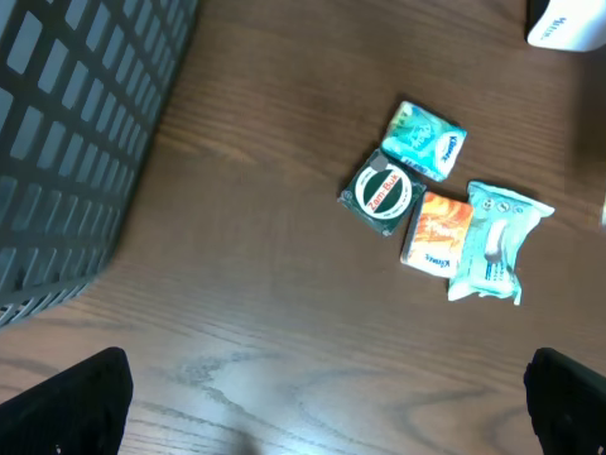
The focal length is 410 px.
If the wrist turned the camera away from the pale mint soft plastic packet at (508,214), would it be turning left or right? Left
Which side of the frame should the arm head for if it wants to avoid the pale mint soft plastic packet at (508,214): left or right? Left
